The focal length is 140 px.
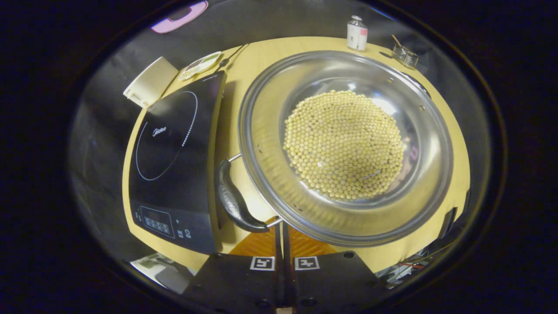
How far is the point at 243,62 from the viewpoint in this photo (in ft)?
0.950

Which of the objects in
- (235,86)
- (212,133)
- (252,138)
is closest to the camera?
(252,138)

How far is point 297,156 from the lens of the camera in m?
0.186

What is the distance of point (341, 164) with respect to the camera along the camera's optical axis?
0.572 ft

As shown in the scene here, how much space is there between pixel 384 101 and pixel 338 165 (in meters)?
0.170

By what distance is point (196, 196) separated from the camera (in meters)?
0.147

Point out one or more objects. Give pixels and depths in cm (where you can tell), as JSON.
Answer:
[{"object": "wooden table", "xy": [456, 143]}, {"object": "induction cooktop", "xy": [174, 152], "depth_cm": 16.6}]

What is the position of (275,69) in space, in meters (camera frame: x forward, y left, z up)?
(0.160, 0.007, 0.147)

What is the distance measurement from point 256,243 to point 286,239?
0.024 meters

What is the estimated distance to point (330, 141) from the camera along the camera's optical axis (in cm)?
18.5

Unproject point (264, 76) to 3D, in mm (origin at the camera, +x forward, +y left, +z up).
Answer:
(155, 20, 127)

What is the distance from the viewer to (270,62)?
269mm

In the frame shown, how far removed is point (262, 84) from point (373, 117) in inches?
7.11

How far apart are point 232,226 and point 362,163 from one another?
21.7cm

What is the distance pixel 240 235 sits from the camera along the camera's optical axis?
17.6 cm

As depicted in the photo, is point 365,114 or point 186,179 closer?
point 186,179

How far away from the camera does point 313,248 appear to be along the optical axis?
0.081 m

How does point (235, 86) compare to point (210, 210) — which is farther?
point (235, 86)
